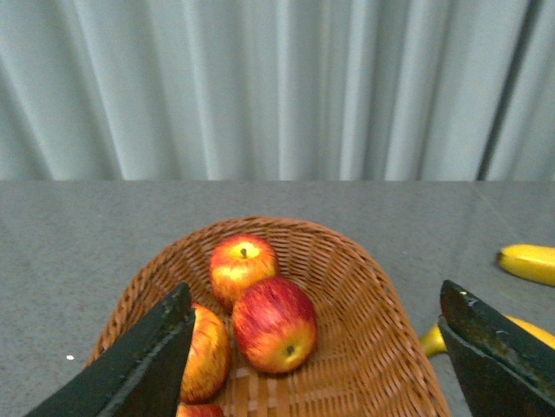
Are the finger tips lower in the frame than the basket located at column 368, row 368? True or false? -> false
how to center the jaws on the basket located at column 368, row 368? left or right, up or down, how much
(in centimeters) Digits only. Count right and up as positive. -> +6.6, -18.0
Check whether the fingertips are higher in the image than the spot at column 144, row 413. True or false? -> true
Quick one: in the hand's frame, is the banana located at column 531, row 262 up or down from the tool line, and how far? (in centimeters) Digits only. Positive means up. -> -17.0
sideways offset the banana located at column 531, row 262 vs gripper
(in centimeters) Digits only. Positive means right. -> +27.6
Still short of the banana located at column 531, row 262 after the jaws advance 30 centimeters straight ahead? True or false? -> false
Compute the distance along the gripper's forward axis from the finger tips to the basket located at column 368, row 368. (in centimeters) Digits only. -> 10.2
